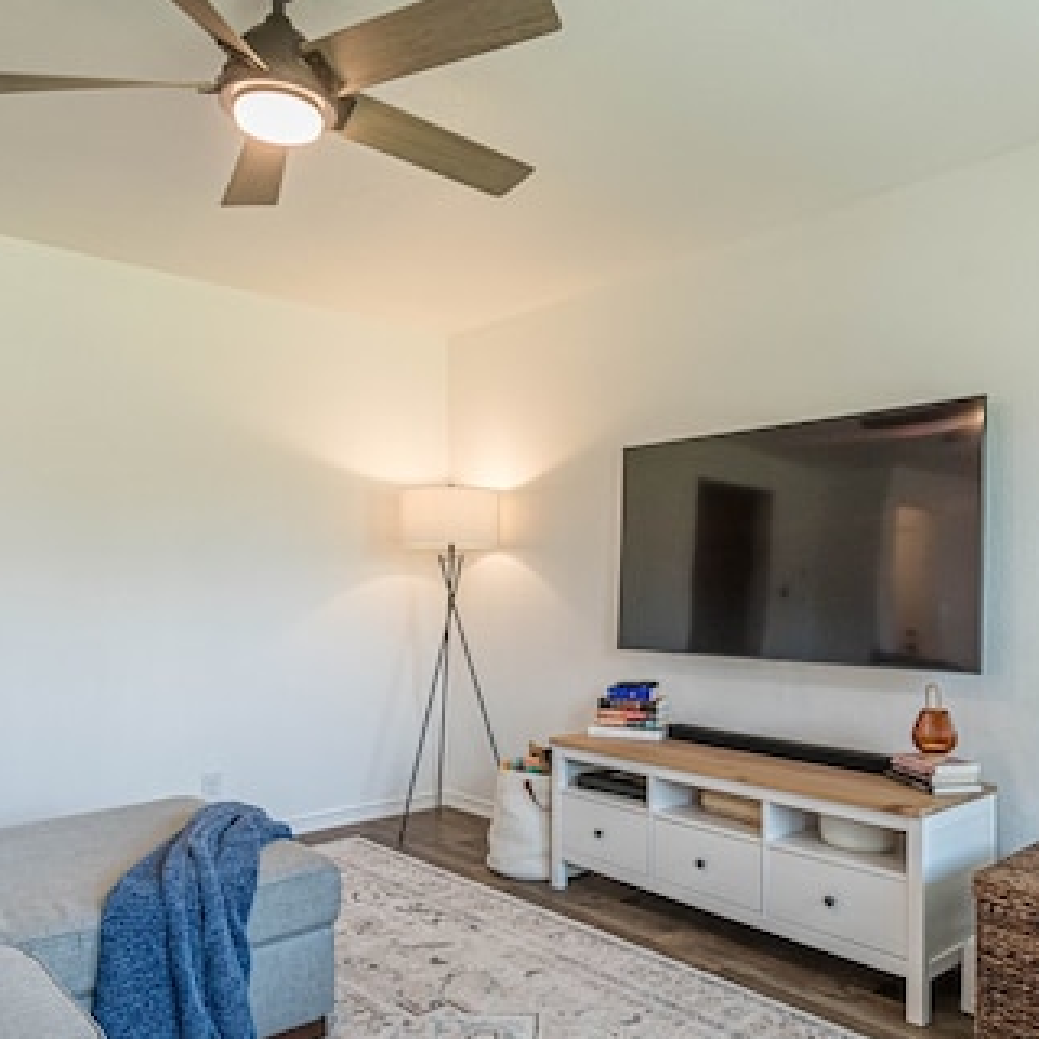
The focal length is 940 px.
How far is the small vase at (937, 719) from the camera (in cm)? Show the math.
Edges: (926, 684), (949, 754)
Actual span ~ 21.9 cm
Apparent span = sqrt((949 - 926)**2 + (754 - 684)**2) = 74 px
Depth = focal length * actual span / apparent span = 940 * 21.9 / 74 = 278.2 cm
